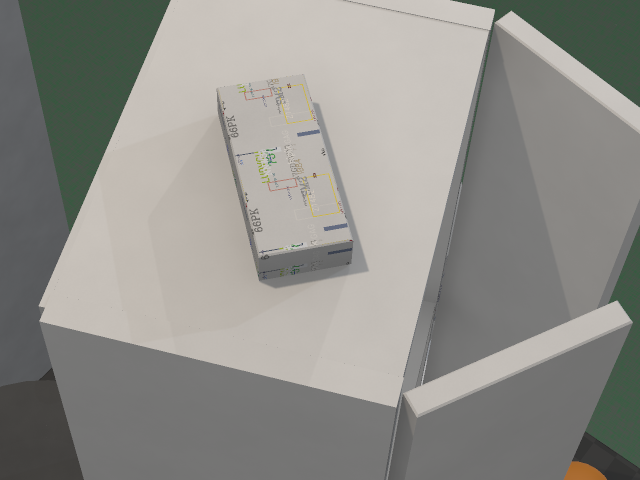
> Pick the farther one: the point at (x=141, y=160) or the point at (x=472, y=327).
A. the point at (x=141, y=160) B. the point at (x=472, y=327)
B.
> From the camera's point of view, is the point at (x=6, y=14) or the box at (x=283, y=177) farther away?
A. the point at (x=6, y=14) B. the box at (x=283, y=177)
A.
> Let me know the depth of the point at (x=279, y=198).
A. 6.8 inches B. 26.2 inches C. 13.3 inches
B.
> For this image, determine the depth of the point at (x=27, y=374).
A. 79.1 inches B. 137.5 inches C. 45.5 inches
A.
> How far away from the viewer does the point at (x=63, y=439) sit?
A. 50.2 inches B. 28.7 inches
A.
